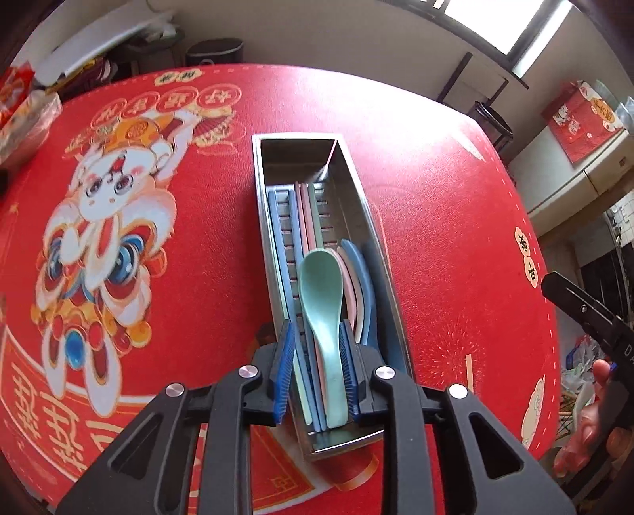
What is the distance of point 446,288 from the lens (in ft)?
0.806

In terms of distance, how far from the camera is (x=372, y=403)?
0.068 m

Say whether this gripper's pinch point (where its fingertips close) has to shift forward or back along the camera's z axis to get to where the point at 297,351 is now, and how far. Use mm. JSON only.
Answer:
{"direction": "forward", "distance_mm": 57}

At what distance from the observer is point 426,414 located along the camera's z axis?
6.2 centimetres

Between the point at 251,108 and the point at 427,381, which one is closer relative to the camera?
the point at 427,381

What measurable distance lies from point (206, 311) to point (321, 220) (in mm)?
139

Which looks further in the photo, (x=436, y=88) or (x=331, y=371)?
(x=436, y=88)

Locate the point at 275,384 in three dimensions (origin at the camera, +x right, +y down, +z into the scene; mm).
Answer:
(-13, 41, 75)

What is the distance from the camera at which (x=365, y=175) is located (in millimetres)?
280

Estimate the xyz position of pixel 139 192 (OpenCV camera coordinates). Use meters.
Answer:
(-0.195, -0.079, 0.211)

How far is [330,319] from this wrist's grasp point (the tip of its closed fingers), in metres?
0.056

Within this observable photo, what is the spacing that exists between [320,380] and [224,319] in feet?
0.301

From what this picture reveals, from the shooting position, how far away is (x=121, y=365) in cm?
15.1

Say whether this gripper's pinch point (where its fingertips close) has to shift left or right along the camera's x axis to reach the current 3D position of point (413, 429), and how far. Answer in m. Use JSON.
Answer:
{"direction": "right", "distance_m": 0.027}

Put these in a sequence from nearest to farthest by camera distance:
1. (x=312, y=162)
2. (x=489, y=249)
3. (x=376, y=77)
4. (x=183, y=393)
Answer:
1. (x=183, y=393)
2. (x=312, y=162)
3. (x=489, y=249)
4. (x=376, y=77)

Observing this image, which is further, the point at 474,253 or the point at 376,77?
the point at 376,77

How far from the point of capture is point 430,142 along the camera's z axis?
349 millimetres

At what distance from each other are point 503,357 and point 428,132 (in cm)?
38.4

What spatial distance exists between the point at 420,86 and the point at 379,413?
146.8 centimetres

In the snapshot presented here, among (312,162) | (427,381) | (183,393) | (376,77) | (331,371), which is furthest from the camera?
(376,77)

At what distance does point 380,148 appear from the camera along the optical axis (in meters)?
0.308

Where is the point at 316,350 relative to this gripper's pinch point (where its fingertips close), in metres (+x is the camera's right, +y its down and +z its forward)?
(0.002, 0.031, 0.046)

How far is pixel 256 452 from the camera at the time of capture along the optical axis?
15.2cm

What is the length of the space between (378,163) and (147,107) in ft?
1.221

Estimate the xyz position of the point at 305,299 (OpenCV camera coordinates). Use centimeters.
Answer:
(-0.8, 2.8, 18.9)

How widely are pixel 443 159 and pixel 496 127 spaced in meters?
0.909

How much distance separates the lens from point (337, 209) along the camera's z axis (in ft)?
0.822
